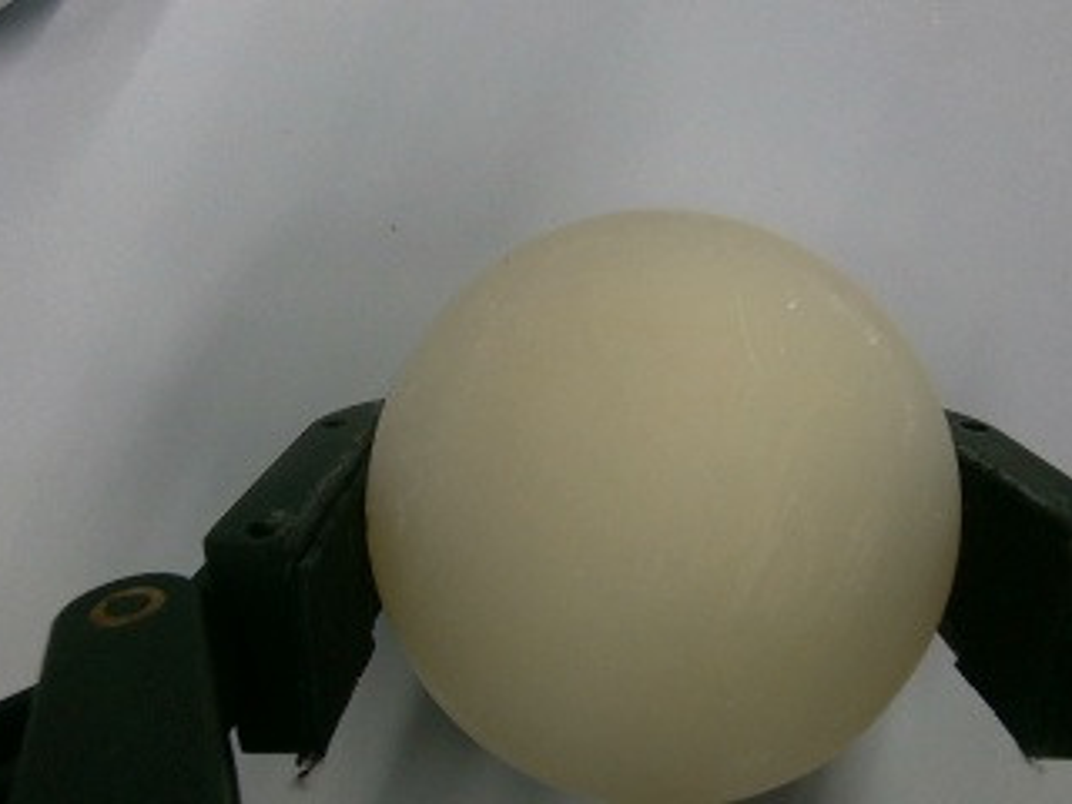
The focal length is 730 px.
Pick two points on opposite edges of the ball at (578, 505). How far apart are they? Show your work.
Physical span ≈ 6.2 cm
Edge pixels: (370, 505), (959, 505)
Span in pixels = 959 - 370 = 589 px
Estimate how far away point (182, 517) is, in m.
0.113
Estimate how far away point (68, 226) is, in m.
0.119
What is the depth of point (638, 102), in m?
0.122
